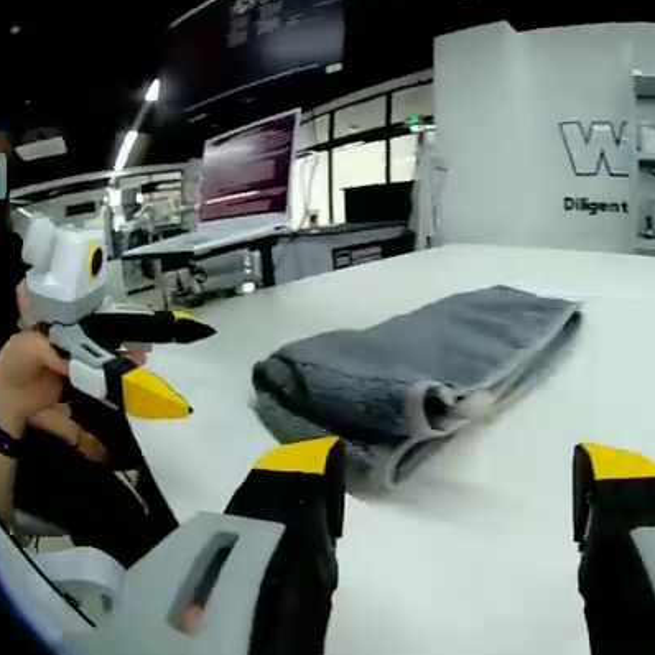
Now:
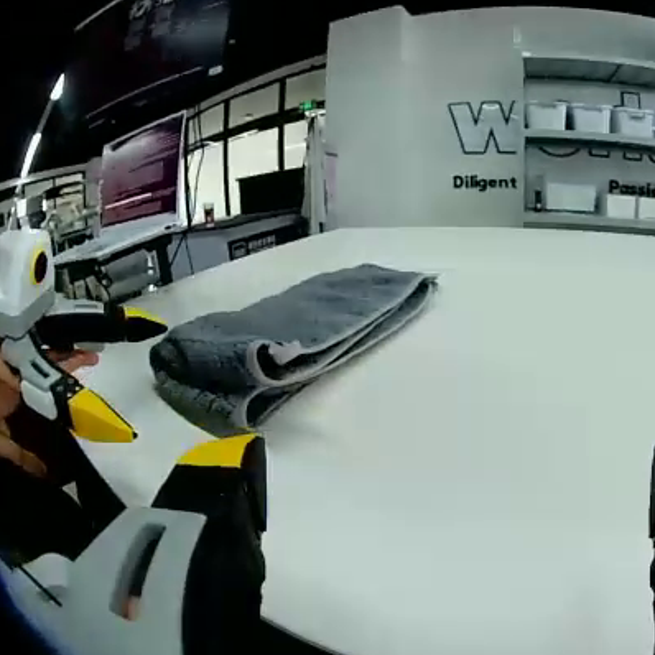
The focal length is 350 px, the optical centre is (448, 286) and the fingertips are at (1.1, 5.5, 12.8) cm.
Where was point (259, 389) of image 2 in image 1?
[413, 440]
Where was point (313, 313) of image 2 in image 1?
[468, 342]
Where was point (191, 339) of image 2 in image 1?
[313, 364]
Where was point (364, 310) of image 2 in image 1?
[519, 341]
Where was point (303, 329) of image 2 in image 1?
[460, 363]
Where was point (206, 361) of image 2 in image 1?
[339, 396]
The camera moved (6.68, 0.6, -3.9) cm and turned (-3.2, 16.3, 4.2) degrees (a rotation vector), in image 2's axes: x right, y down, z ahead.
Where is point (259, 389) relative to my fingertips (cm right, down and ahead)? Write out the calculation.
Same point in image 1: (413, 440)
Lens distortion: too large to triangulate
Depth by eye: about 20.2 cm
Right of the camera: about -12.7 cm
Down from the camera: about 6.9 cm
From the fingertips = (right, down, depth) - fingertips = (-12.7, 6.9, 20.2) - (1.1, 5.5, 12.8) = (-13.8, 1.4, 7.4) cm
Would closing now pinch that exact spot? no
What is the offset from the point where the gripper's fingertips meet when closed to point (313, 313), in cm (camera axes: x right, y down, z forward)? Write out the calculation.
Same point in image 1: (468, 342)
Lens distortion: too large to triangulate
Depth by eye: about 34.5 cm
Right of the camera: about -14.1 cm
Down from the camera: about 2.8 cm
From the fingertips = (right, down, depth) - fingertips = (-14.1, 2.8, 34.5) - (1.1, 5.5, 12.8) = (-15.2, -2.7, 21.7) cm
Would closing now pinch that exact spot? no
